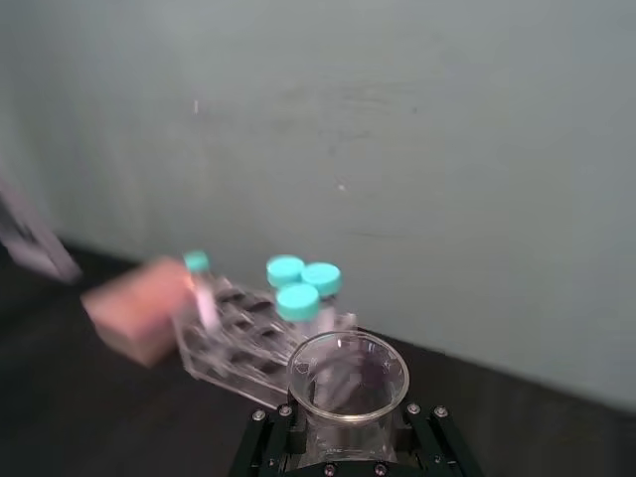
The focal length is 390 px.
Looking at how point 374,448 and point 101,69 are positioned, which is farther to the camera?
point 101,69

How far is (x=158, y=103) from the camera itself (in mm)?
840

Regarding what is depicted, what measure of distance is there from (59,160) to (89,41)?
429mm

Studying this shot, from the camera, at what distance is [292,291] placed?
31.3 centimetres

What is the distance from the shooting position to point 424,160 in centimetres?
61.6

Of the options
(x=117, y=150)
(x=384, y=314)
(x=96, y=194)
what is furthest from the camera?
(x=96, y=194)

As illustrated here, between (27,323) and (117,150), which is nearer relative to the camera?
(27,323)

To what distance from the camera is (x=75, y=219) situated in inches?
49.13

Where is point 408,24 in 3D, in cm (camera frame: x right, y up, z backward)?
(12.8, 30.1, -54.3)

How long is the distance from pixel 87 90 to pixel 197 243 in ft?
1.479

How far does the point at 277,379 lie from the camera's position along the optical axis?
36.0 cm

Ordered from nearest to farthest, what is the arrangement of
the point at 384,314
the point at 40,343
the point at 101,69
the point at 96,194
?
the point at 40,343
the point at 384,314
the point at 101,69
the point at 96,194

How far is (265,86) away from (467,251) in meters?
0.451

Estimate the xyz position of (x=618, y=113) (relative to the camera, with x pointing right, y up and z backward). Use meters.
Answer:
(0.371, 0.155, -0.478)

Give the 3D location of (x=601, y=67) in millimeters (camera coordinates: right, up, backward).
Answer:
(341, 207, -465)

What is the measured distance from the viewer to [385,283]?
0.757 metres

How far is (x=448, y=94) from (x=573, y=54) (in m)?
0.152

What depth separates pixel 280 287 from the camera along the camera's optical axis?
340mm

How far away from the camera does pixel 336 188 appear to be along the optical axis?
0.716 m

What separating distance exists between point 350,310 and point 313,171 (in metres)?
0.306

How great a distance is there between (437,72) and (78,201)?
1.110 meters

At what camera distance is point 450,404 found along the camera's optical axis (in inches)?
13.86
